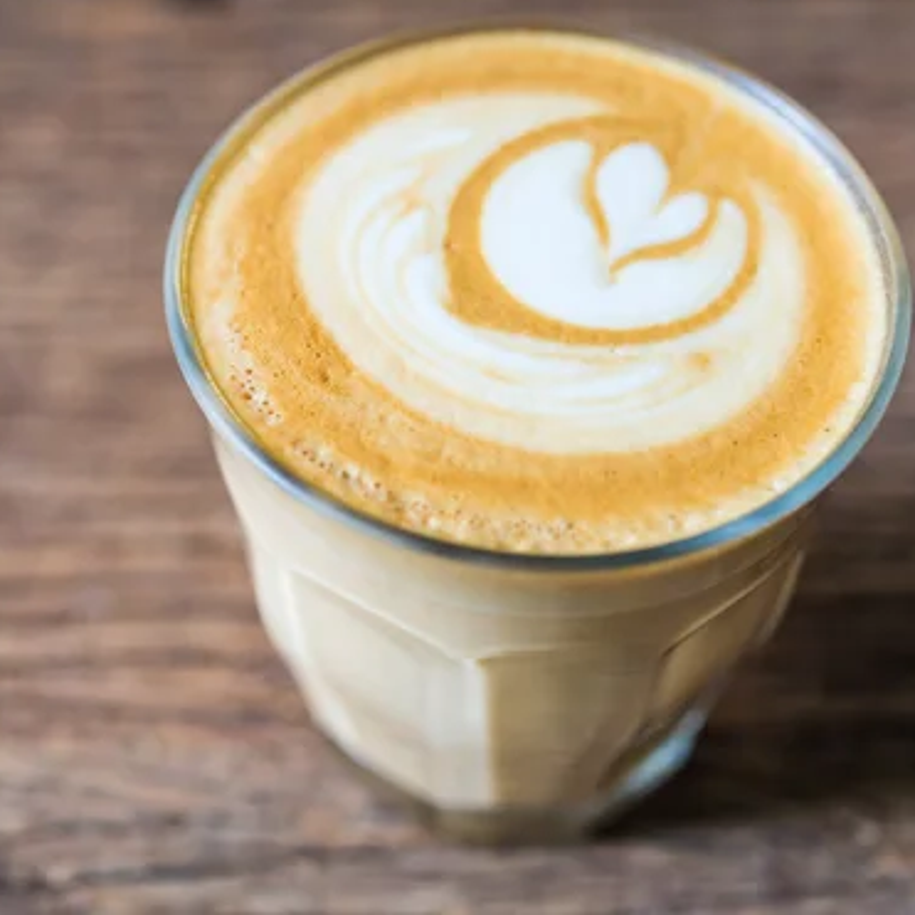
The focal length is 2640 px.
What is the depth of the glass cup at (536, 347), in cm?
31.4
